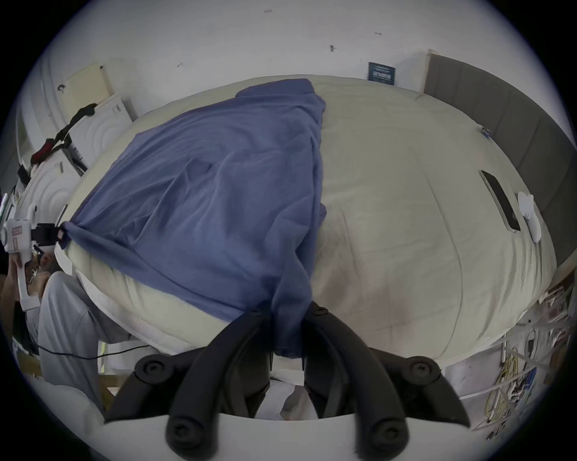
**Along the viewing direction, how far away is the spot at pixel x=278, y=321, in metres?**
It's roughly 0.091 metres from the lens.

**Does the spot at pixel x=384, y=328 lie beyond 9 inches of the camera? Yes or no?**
No

